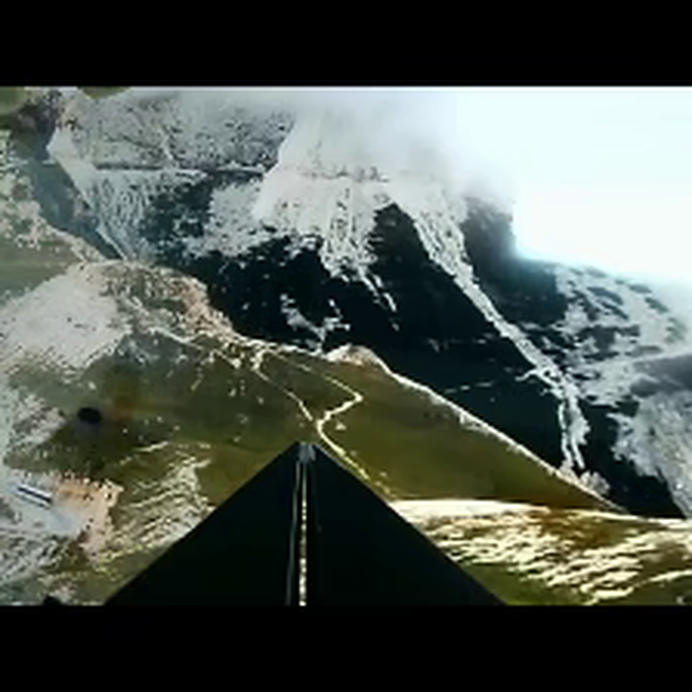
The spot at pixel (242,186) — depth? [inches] Approximately 18.2 in.
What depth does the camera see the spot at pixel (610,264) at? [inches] Approximately 15.1 in.
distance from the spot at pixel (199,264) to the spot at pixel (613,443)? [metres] Approximately 0.267 m.
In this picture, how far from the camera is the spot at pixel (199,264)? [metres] Approximately 0.456 m.
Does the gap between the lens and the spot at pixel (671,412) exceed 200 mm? Yes.
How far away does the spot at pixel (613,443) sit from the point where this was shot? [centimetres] Approximately 37.0 cm.
